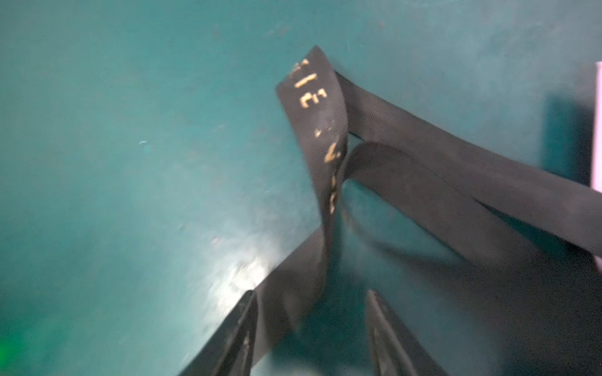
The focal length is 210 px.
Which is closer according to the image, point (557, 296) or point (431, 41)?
point (557, 296)

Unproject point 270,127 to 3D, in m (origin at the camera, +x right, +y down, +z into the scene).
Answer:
(-0.022, -0.029, 0.122)

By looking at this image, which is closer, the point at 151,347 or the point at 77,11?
the point at 151,347

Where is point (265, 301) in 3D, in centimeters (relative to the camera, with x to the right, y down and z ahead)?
(-2.2, 5.6, 10.5)

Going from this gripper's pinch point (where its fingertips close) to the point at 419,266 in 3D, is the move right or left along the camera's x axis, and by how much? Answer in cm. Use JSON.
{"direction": "right", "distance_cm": 5.5}

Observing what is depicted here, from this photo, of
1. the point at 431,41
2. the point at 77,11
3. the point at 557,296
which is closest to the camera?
the point at 557,296

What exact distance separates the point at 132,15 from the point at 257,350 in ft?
0.684

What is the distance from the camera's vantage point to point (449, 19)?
0.414ft

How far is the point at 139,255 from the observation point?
0.374ft

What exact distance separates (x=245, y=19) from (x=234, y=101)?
0.054 meters

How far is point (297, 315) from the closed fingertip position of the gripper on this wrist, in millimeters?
15

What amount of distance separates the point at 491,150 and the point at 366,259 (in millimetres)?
85

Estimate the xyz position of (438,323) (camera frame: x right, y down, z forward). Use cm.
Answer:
(6.0, 6.2, 9.9)

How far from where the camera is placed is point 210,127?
0.124 m

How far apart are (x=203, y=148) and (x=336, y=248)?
91mm

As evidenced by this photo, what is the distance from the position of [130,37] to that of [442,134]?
202 millimetres

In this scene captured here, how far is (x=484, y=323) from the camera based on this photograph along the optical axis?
3.85 inches

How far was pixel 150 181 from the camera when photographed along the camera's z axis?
0.121 meters

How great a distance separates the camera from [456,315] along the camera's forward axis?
99mm

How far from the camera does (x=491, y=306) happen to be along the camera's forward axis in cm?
9.9

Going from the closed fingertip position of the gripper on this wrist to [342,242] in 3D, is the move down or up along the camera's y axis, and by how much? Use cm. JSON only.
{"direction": "up", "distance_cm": 2.2}

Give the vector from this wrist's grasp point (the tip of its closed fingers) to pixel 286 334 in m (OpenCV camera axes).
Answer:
(-0.010, 0.019, 0.008)

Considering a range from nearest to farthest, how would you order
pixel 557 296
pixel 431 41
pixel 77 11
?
pixel 557 296 → pixel 431 41 → pixel 77 11

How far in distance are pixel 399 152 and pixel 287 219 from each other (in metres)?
0.068

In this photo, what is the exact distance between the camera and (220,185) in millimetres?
118

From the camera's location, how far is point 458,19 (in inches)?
4.95

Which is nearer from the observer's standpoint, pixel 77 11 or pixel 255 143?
pixel 255 143
